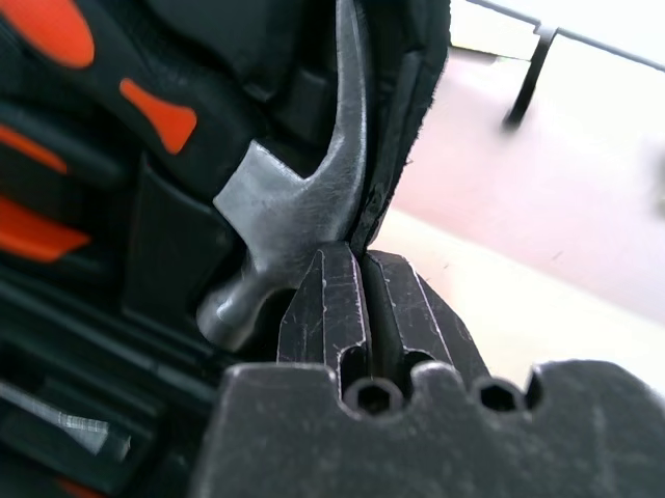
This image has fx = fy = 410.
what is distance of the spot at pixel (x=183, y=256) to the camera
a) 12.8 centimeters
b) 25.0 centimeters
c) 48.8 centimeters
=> a)
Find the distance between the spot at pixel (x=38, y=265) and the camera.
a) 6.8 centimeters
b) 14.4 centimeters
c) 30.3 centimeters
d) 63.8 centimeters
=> b)
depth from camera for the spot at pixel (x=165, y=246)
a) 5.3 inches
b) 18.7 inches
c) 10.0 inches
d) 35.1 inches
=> a)
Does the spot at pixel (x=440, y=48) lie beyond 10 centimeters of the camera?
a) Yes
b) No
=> b)
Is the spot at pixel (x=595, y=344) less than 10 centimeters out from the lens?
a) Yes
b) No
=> b)
